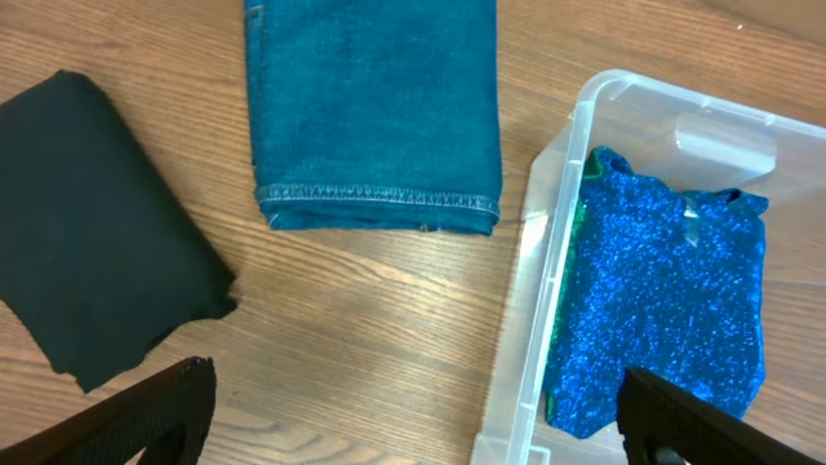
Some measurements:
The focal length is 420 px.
lateral correction for the black cloth located at (116, 273) - Left.
